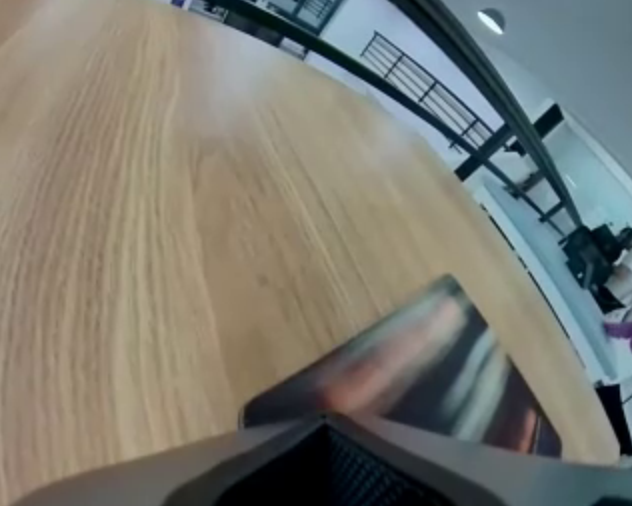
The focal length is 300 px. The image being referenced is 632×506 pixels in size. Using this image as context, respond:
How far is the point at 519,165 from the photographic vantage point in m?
4.051

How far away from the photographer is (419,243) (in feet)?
0.870

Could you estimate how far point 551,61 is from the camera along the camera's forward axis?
3881 millimetres

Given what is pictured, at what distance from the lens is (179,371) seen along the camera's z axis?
0.303ft

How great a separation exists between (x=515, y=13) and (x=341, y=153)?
602.6 cm

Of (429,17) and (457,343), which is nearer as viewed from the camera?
(457,343)

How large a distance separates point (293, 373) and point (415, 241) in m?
0.186

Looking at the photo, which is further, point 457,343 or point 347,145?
point 347,145

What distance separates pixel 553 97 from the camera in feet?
14.504

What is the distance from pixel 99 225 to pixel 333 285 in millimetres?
117

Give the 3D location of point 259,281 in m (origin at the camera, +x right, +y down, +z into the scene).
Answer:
(-0.026, 0.013, 0.137)

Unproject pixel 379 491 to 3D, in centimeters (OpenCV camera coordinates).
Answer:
(1.8, 6.6, 6.9)

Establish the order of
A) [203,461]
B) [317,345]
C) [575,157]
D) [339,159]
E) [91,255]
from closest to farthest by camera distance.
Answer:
[203,461] → [91,255] → [317,345] → [339,159] → [575,157]

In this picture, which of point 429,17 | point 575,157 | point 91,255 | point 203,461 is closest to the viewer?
point 203,461

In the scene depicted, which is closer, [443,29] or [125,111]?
[125,111]

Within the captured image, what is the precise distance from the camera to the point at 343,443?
0.086 metres

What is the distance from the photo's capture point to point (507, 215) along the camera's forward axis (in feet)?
3.142

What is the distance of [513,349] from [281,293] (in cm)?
24.5

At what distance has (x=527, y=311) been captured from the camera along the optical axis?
1.140 ft

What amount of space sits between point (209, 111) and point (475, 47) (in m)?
0.791

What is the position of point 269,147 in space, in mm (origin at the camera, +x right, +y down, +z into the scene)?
(-36, -81, 221)

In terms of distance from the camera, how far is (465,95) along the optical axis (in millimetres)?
5289

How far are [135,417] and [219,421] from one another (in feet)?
0.089
